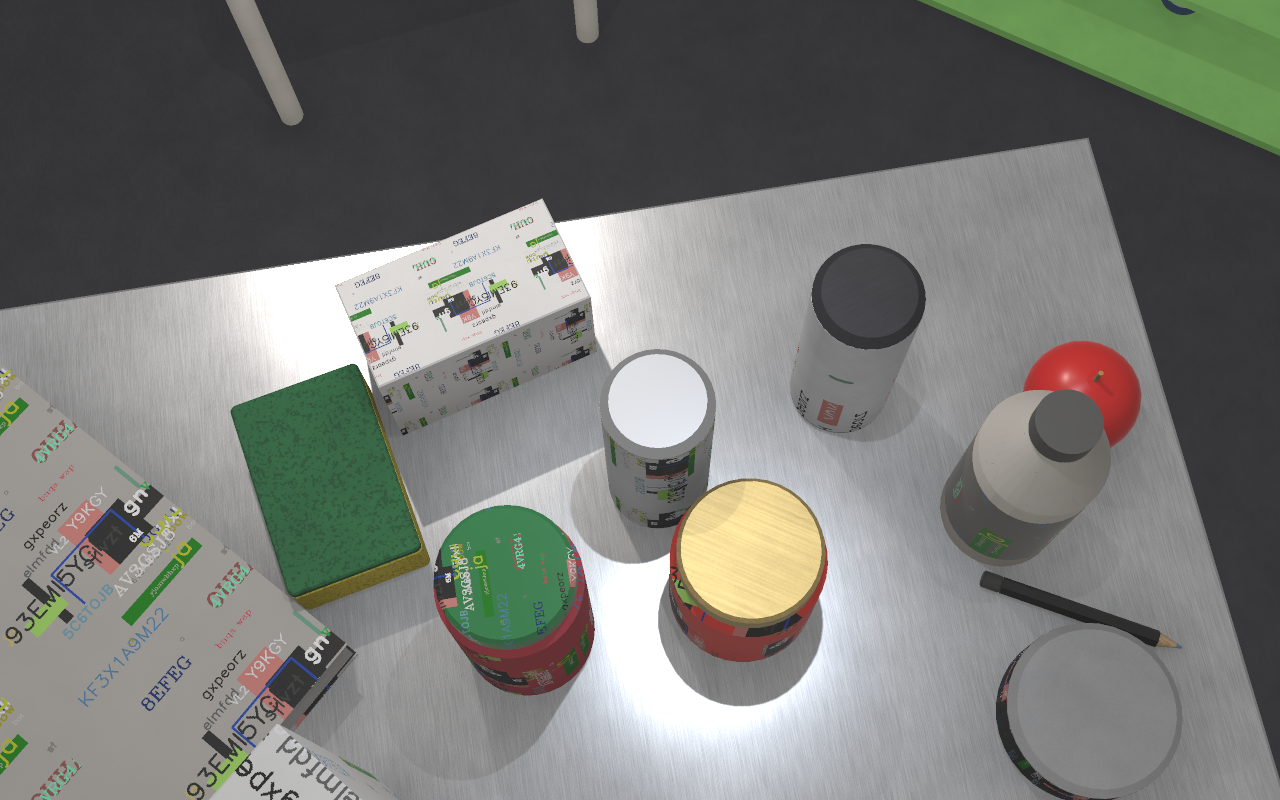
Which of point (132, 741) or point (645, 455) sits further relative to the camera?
point (132, 741)

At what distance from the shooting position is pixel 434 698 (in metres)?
0.784

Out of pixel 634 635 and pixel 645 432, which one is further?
pixel 634 635

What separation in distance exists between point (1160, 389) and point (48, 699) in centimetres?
60.1

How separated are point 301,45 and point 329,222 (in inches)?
9.83

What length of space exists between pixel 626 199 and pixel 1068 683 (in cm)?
117.9

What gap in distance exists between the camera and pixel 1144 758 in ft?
2.412

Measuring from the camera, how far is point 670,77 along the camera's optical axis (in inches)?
74.60

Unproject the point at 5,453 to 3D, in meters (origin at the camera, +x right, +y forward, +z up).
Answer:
(-0.331, 0.799, -0.028)

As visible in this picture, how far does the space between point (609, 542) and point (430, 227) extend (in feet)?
3.565

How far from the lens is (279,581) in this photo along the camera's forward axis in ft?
2.640

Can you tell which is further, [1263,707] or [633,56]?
[633,56]

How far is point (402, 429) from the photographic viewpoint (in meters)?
0.821

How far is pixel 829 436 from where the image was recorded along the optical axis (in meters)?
0.827

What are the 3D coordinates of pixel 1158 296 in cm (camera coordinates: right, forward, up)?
(60.6, 179.1, 12.1)

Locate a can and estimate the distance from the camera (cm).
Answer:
(1089, 713), 74.3 cm

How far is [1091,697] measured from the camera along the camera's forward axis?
0.745 meters

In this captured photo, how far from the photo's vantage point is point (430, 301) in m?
0.770
